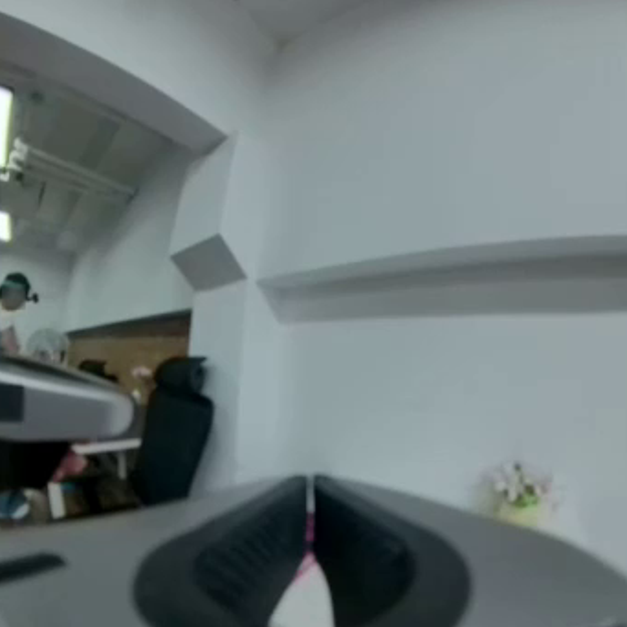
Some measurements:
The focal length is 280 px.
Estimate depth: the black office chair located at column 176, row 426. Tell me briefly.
About 38.7 in from the camera.
